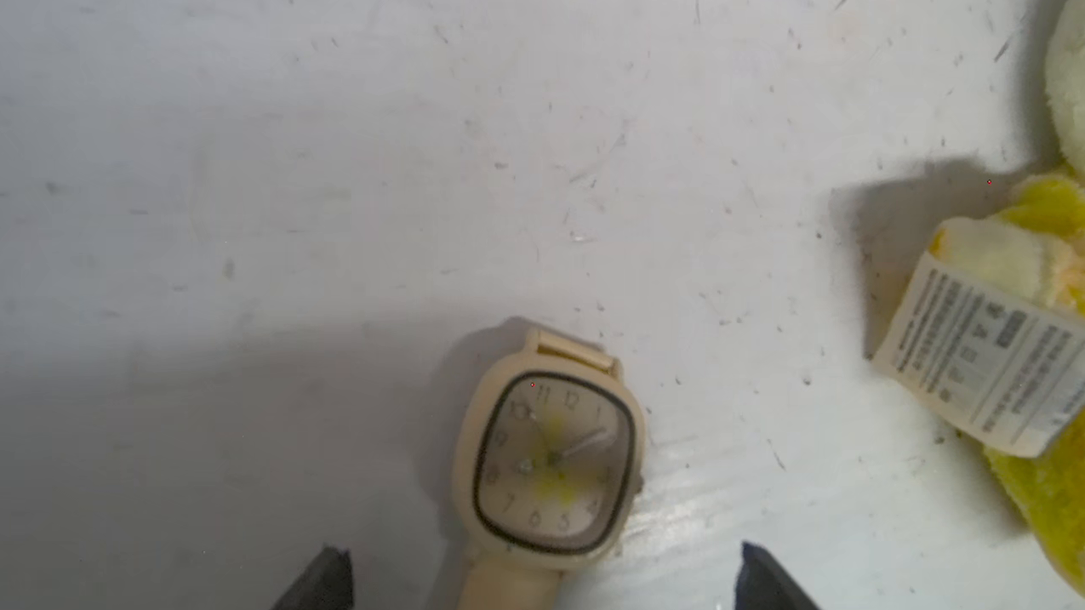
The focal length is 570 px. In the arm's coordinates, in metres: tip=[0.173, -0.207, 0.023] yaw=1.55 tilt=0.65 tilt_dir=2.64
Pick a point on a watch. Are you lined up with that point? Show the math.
Watch: at (551, 444)
Going straight down, the gripper lands at: (529, 562)
Error right in the image ≈ 0.005 m
Error up in the image ≈ 0.019 m
Image right, in the arm's axes = (cos(yaw), sin(yaw)) = (cos(1.55), sin(1.55)) = (0.021, 1.000)
Image up, in the arm's axes = (-sin(yaw), cos(yaw)) = (-1.000, 0.021)
Move = error right × image right + error up × image up = 0.005 × (0.021, 1.000) + 0.019 × (-1.000, 0.021) = (-0.019, 0.005) m
Goal = tip + move = (0.173, -0.207) + (-0.019, 0.005) = (0.154, -0.202) m
Distance to move = √((-0.019)² + 0.005²) = 0.01965 m
Lined up (within 0.02 m)? 0.01965 < 0.02, so yes
